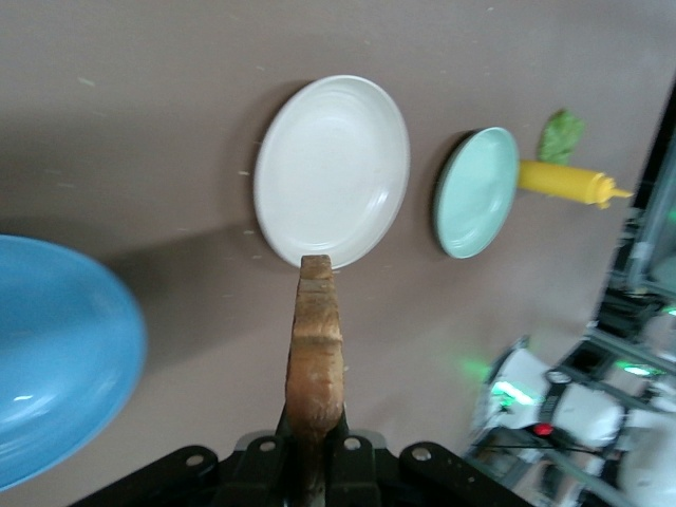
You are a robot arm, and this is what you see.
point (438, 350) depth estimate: 764 millimetres
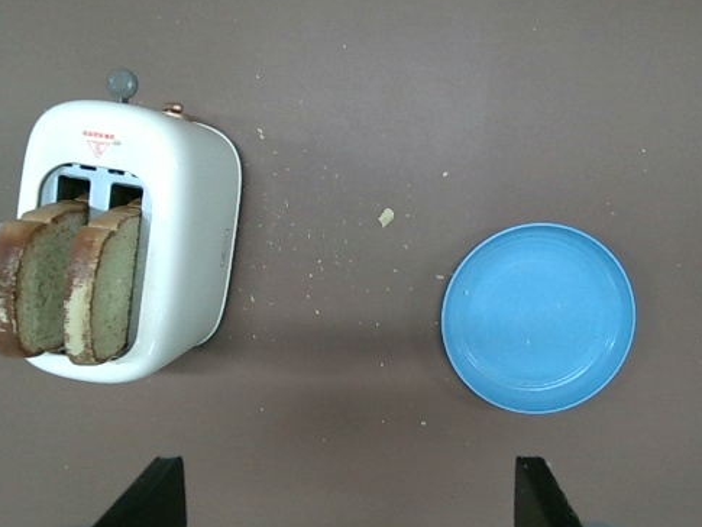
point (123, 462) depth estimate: 639 millimetres
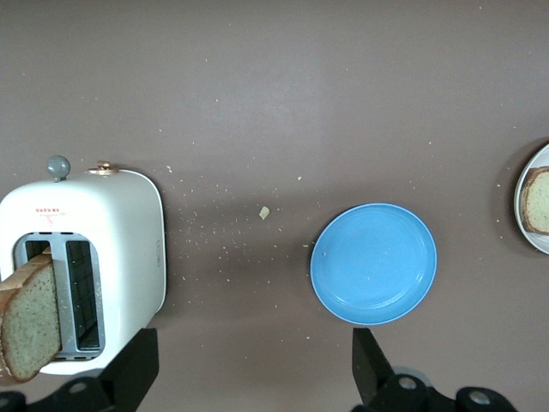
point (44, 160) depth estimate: 484 millimetres
